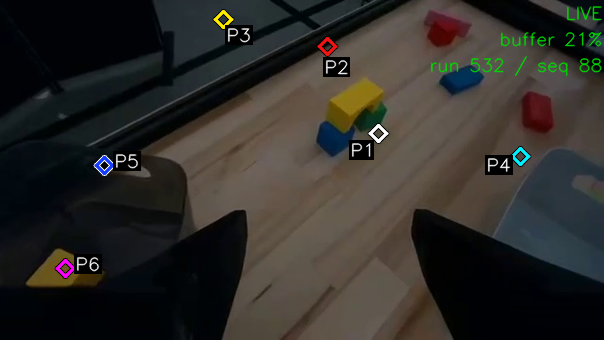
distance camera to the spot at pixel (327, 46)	18.4 inches
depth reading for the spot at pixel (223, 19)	74.0 inches
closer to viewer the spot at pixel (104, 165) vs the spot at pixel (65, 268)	the spot at pixel (65, 268)
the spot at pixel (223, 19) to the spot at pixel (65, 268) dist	77.7 inches
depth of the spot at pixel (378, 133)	15.0 inches
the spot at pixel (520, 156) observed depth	15.3 inches
